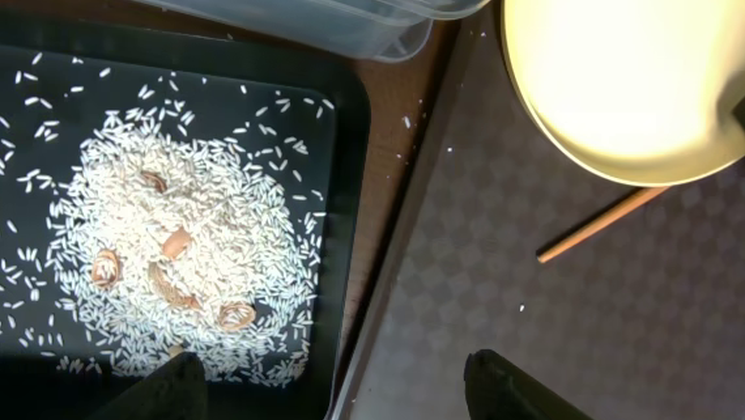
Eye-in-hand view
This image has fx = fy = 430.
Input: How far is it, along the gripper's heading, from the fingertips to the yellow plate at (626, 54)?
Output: 18.1 cm or so.
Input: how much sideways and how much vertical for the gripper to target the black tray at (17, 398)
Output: Shift 16.5 cm to the left and 10.8 cm down.
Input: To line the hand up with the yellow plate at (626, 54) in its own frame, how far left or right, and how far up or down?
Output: Aligning the claw with the yellow plate at (626, 54) in the gripper's own frame takes 16.4 cm to the right and 5.4 cm up.
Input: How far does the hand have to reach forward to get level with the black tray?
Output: 8.7 cm along the approach axis.
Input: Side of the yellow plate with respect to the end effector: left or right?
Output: Looks like right.
